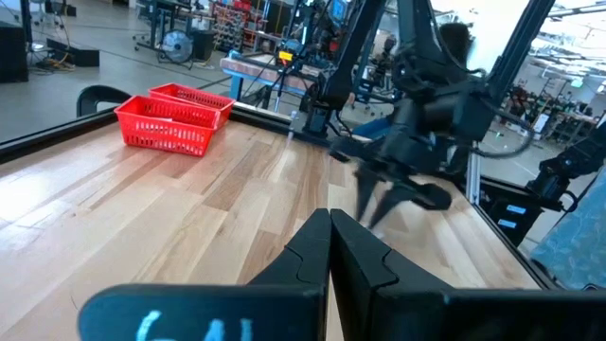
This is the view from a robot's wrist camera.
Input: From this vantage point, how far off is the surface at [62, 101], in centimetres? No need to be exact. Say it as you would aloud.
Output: two hundred seventy-one centimetres
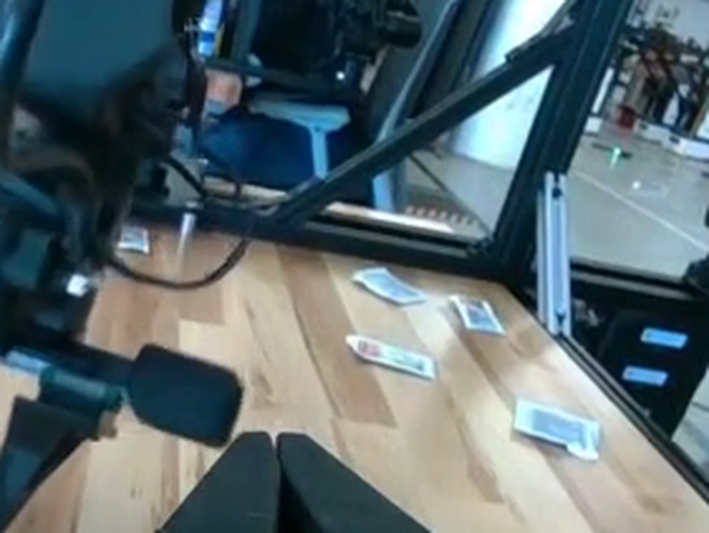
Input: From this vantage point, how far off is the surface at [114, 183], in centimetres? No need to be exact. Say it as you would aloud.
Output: twenty-nine centimetres
